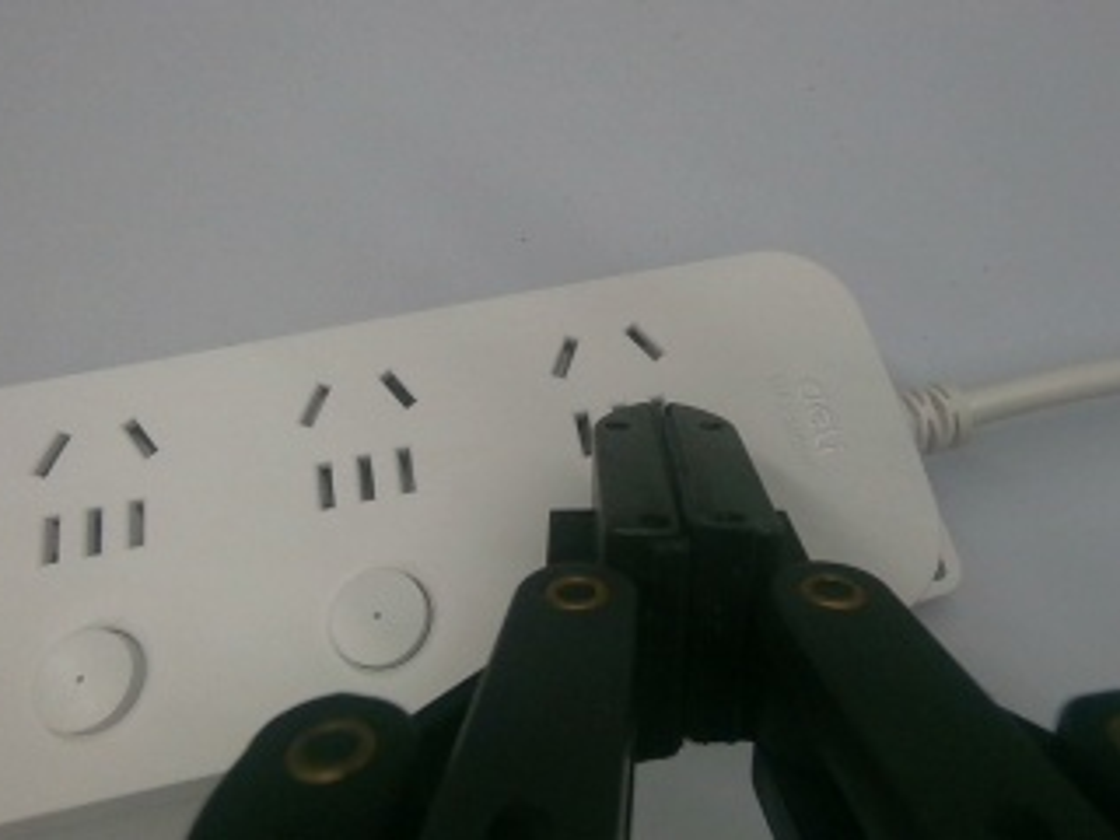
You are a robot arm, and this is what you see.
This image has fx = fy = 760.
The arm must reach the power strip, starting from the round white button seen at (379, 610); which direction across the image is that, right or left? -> left
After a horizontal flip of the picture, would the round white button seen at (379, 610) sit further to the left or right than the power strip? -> left
